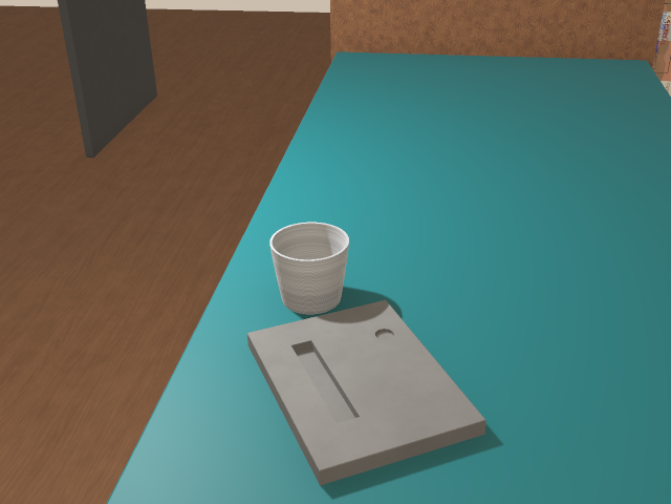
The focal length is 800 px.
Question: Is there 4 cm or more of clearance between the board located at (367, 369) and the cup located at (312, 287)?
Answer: no

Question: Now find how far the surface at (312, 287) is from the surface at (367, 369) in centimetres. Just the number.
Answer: 10

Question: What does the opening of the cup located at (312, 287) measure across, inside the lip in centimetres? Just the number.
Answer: 7

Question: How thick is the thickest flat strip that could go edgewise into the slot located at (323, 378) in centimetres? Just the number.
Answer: 2

